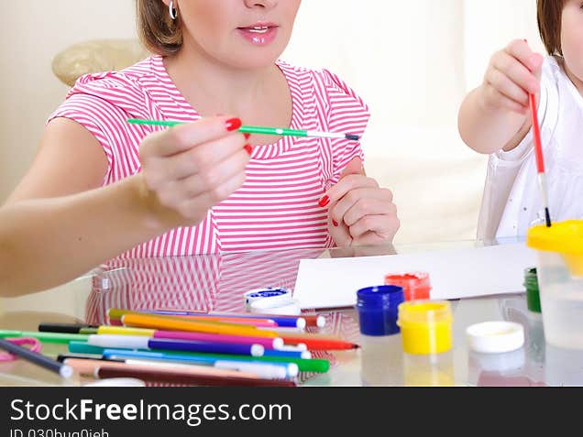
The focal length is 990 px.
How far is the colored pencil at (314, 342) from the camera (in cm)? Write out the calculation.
Edges: (278, 336), (359, 347)
Actual span across the line of sight ≈ 5.7 cm
Apparent span = √((359 − 278)² + (347 − 336)²) = 82 px
Distance from the camera = focal length × actual span / apparent span = 990 × 5.7 / 82 = 68.8 cm
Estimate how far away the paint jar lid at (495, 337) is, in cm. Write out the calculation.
Edges: (467, 337), (525, 337)
Actual span across the line of sight ≈ 4.0 cm
Apparent span = 525 − 467 = 58 px
Distance from the camera = focal length × actual span / apparent span = 990 × 4.0 / 58 = 68.3 cm
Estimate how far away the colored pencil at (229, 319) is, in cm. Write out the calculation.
Edges: (111, 316), (326, 321)
Actual span across the line of sight ≈ 16.6 cm
Apparent span = √((326 − 111)² + (321 − 316)²) = 215 px
Distance from the camera = focal length × actual span / apparent span = 990 × 16.6 / 215 = 76.4 cm
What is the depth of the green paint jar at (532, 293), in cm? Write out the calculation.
Edges: (529, 267), (534, 312)
Actual span across the line of sight ≈ 3.6 cm
Apparent span = √((534 − 529)² + (312 − 267)²) = 45 px
Distance from the camera = focal length × actual span / apparent span = 990 × 3.6 / 45 = 79.2 cm
